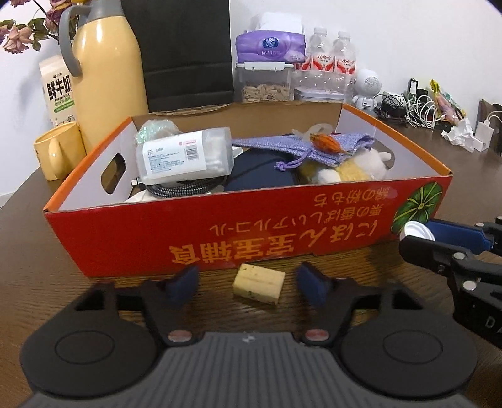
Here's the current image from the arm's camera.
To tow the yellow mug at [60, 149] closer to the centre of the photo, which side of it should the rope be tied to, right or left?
right

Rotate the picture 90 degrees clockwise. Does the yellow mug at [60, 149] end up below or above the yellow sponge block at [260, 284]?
above

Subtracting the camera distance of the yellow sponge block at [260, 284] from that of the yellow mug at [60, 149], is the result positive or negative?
positive

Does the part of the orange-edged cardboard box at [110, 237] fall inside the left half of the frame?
yes

